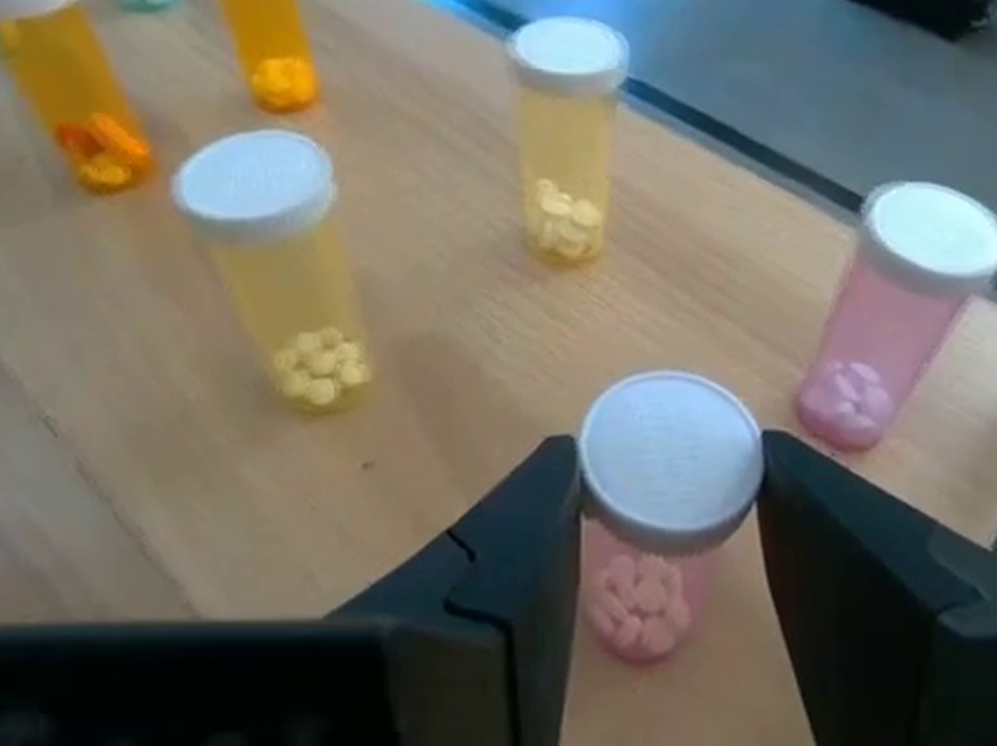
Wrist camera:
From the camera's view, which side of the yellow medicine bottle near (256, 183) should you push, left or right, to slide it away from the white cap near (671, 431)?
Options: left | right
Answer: right
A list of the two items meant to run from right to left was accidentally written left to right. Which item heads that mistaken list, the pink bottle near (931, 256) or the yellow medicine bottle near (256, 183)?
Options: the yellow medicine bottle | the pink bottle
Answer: the yellow medicine bottle
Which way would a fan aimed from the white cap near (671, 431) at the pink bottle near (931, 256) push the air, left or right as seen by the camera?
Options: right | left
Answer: right
